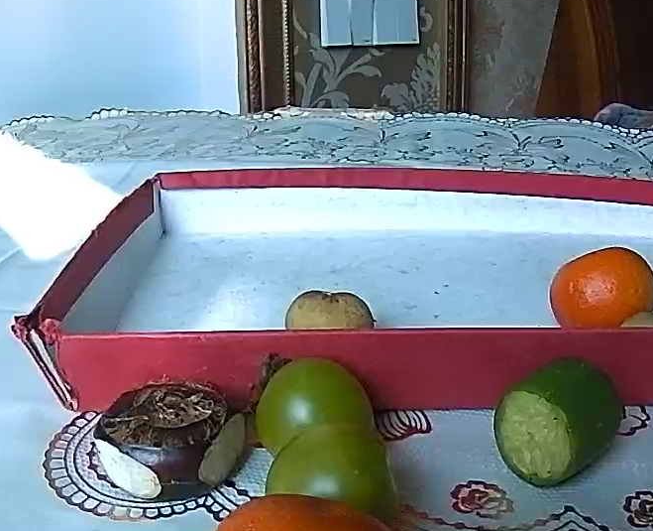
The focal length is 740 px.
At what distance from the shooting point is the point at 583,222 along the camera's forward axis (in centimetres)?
40.6

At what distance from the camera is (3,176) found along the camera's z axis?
557 mm

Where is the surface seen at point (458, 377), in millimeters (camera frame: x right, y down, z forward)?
(42, 35, 233)

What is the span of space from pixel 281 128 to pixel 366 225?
1.026 ft

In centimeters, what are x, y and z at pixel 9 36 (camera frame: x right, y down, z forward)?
(-39.5, -30.2, 85.2)

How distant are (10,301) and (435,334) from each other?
0.693 feet

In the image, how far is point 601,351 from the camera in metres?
0.229

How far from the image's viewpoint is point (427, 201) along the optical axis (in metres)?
0.404

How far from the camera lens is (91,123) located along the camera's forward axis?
744 mm

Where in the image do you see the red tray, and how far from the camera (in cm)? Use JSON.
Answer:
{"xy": [464, 366], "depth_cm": 23.1}

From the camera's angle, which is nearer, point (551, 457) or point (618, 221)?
point (551, 457)

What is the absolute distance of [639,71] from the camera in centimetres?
131.5

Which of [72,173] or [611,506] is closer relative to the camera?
[611,506]

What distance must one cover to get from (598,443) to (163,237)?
0.866 ft

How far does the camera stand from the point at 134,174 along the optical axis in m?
0.532

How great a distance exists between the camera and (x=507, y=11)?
127.0 cm

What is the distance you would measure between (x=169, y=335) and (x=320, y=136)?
0.455 m

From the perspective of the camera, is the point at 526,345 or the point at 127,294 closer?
the point at 526,345
